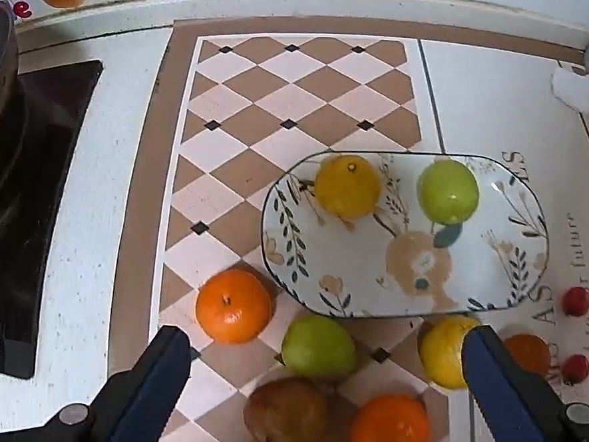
I need the width of the green apple at pixel [447, 190].
A. 10.7 centimetres
B. 5.7 centimetres
C. 3.0 centimetres
D. 20.0 centimetres
Answer:
B. 5.7 centimetres
Please tell me whether the large yellow fruit at pixel [440, 346] or the floral plate is farther from the camera.
A. the large yellow fruit
B. the floral plate
Answer:
B. the floral plate
How much jaw opening does the lemon at pixel [347, 184] require?
A. 5.8 centimetres
B. 12.0 centimetres
Answer:
A. 5.8 centimetres
